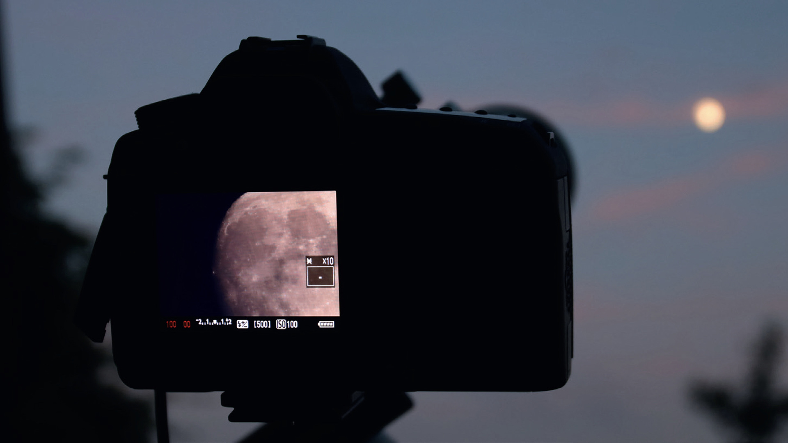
[request] For this image, determine the depth of the spot at pixel (507, 252). (in cm) Reply in plain English.
[reply] It's roughly 32.8 cm from the lens.
[request] In this picture, how far from the camera is the camera at (329, 240) (cm)? Reply in plain English.
[reply] Its depth is about 32.6 cm.
[request] What's the camera depth reading for the spot at pixel (363, 241) (cm)? Reply in plain English.
[reply] Close to 32.9 cm.
[request] How far back from the lens is the spot at pixel (536, 241) (cm)? Reply in plain English.
[reply] About 32.7 cm from the camera.
[request] Find the distance between the spot at pixel (262, 120) and the camera. (in cm) Reply in plain English.
[reply] I'd estimate 33.4 cm.
